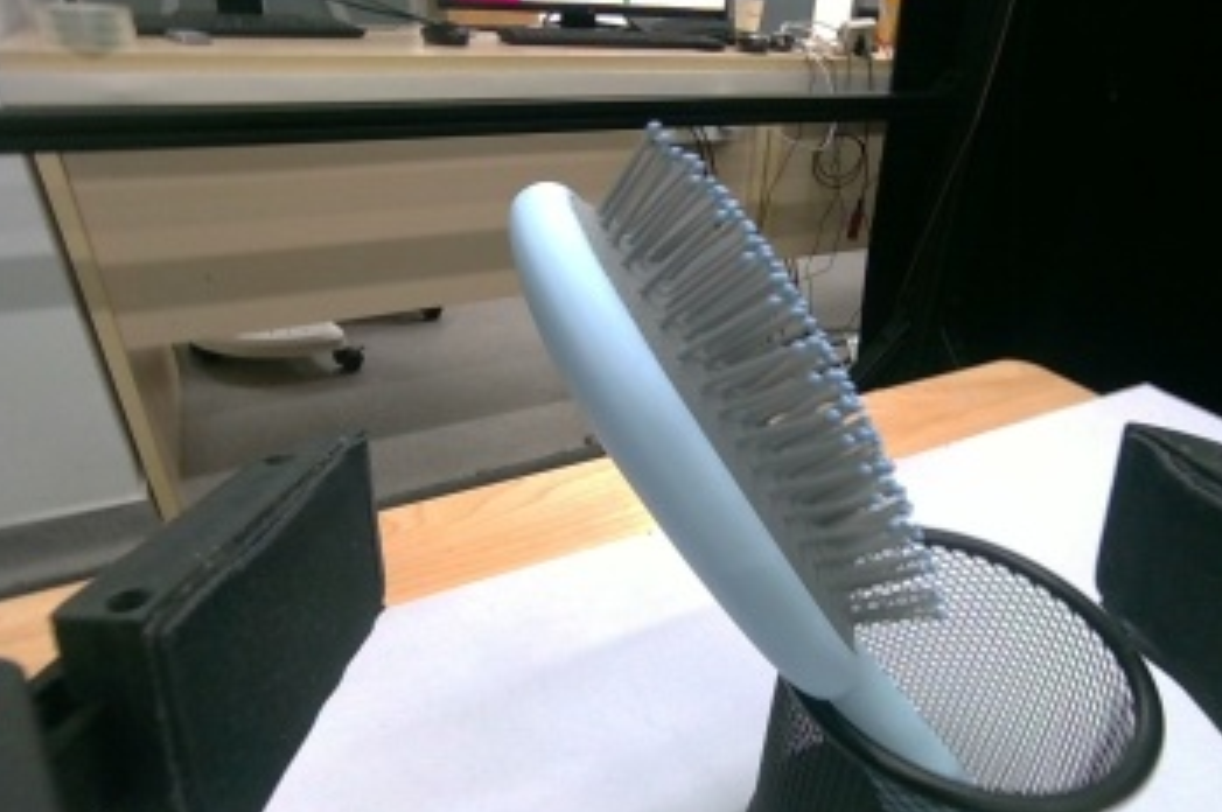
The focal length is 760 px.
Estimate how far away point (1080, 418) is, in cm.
49.0
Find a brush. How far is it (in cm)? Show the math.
Pixel: (691, 351)
Opposite edges: (664, 529), (864, 414)
Span in the image = √((864 - 664)² + (529 - 414)²) = 231 px
True span ≈ 3.8 cm
Distance = focal length · true span / span in the image = 760 · 3.8 / 231 = 12.5 cm
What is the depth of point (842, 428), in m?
0.126
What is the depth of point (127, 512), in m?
1.234
